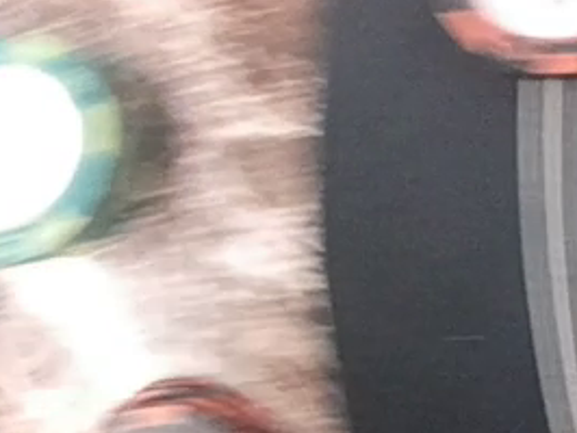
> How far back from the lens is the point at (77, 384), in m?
0.146 m
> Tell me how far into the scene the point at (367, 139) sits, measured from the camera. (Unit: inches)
5.5 in
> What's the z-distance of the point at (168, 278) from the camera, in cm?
14.5 cm
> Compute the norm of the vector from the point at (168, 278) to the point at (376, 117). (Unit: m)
0.051 m
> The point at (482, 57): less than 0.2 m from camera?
yes
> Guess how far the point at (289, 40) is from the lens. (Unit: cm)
14.5 cm
